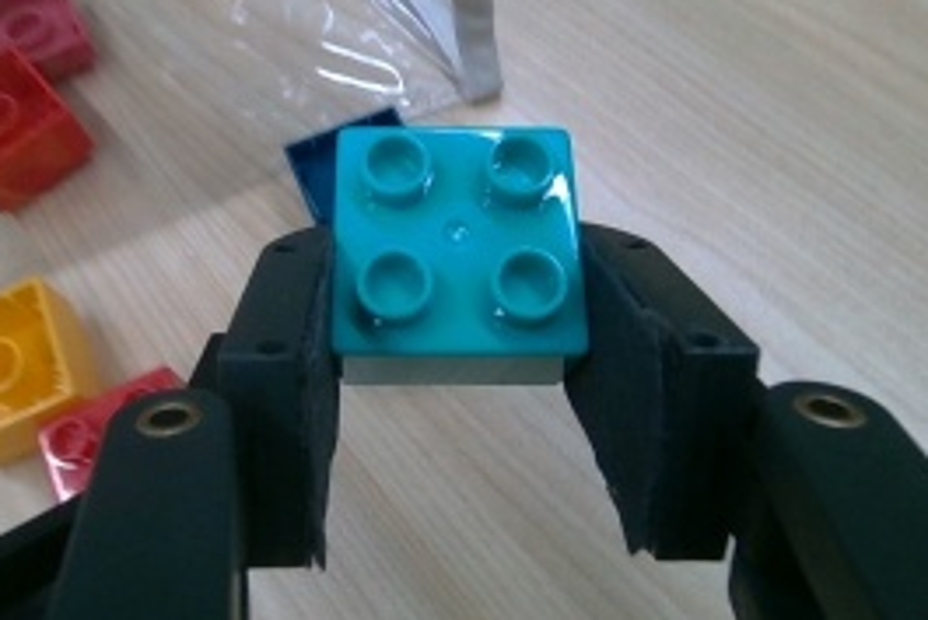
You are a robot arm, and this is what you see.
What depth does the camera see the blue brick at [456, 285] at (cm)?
10 cm

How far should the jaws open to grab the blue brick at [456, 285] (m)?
0.03 m

